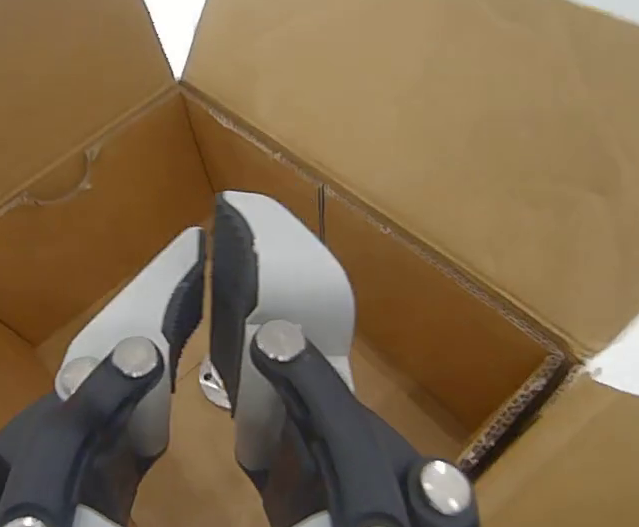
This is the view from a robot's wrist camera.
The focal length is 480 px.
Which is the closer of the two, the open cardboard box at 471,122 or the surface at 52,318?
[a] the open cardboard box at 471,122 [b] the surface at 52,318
[a]

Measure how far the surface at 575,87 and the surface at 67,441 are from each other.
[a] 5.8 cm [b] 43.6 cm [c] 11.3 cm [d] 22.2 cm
[d]

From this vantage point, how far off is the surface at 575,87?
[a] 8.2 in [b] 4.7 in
[a]

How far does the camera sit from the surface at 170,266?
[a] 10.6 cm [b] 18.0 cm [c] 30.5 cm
[a]

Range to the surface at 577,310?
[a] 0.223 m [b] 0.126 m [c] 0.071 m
[a]

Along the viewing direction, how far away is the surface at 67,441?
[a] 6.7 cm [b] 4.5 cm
[a]

